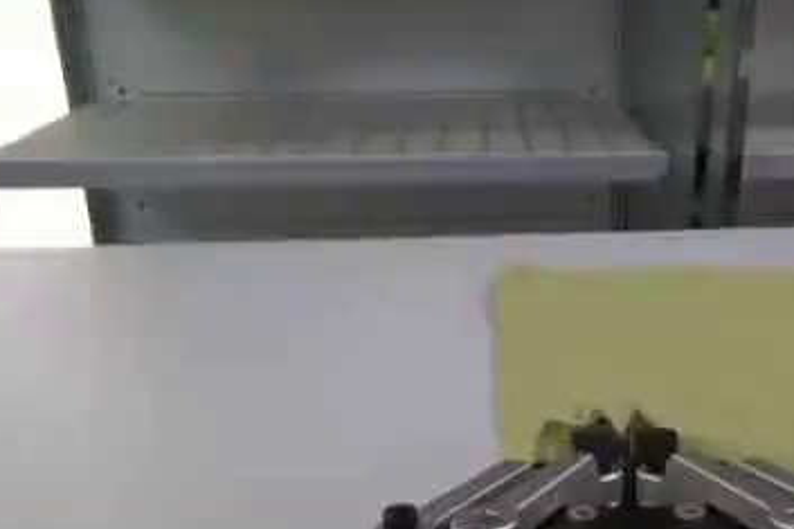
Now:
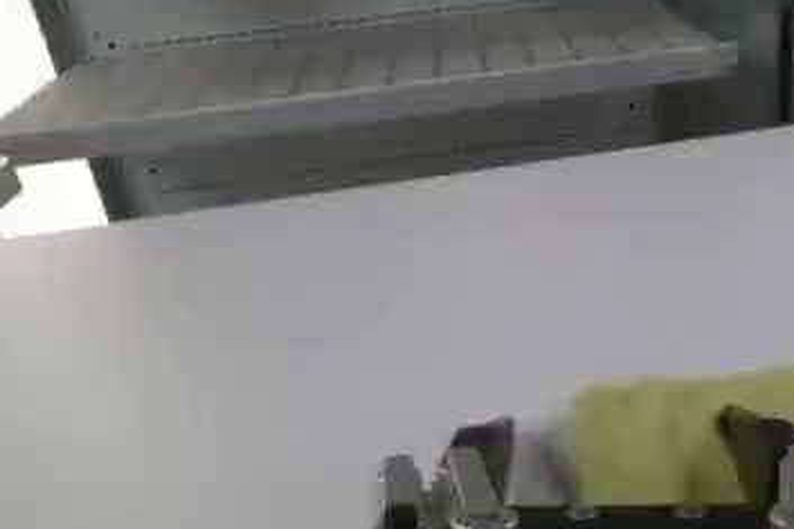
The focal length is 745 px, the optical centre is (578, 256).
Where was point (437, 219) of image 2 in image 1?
[312, 272]
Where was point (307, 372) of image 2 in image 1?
[156, 373]
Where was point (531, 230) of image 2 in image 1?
[380, 290]
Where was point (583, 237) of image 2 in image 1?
[417, 299]
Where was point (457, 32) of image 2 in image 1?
[432, 115]
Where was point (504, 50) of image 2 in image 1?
[468, 136]
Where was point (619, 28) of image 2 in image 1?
[575, 127]
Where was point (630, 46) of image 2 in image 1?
[578, 144]
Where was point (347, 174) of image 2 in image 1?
[320, 230]
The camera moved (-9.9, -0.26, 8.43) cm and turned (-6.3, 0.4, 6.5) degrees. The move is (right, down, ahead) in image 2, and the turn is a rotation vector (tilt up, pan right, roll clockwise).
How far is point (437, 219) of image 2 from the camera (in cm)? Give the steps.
In image 1: (312, 272)
Lens distortion: small
Corrected for the turn = (312, 272) rotated by (6.3, -0.4, -6.5) degrees = (305, 221)
Parallax in x = 305 - 437 = -132 px
Pixels from centre = 305 - 578 = -273 px
Depth = (focal length * move right - pixels from centre * move ahead) / parallax = (745 * (-9.9) - (-273) * 8.43) / (-132) = (-7375.5 - (-2301.39)) / (-132) = -5074.11 / (-132) = 38.4 cm
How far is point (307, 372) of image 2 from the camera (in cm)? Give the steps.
In image 1: (156, 373)
Lens distortion: small
Corrected for the turn = (156, 373) rotated by (6.3, -0.4, -6.5) degrees = (167, 337)
Parallax in x = 167 - 307 = -140 px
Pixels from centre = 167 - 578 = -411 px
Depth = (focal length * move right - pixels from centre * move ahead) / parallax = (745 * (-9.9) - (-411) * 8.43) / (-140) = (-7375.5 - (-3464.73)) / (-140) = -3910.77 / (-140) = 27.9 cm
